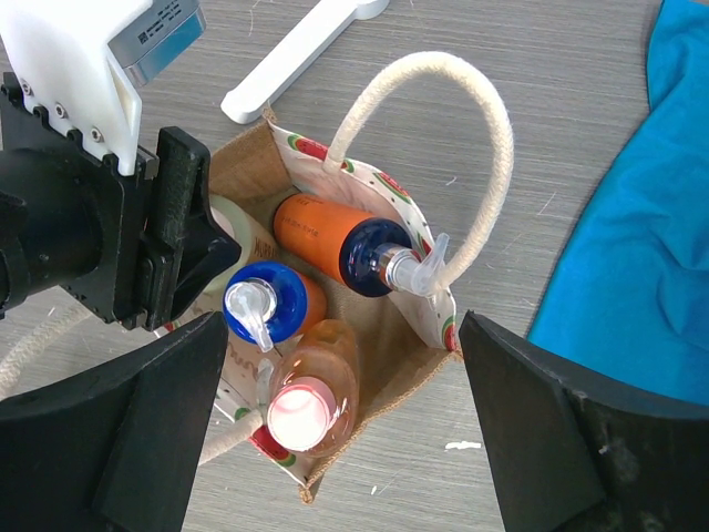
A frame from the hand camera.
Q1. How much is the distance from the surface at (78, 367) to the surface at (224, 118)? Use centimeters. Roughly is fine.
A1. 29 centimeters

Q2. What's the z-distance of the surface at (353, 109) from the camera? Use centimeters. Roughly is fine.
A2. 23 centimeters

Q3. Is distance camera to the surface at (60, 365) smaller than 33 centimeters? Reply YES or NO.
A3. NO

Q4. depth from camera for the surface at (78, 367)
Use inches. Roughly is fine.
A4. 17 inches

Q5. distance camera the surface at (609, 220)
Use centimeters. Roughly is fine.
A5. 39 centimeters

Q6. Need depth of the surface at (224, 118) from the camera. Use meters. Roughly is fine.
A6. 0.44 meters

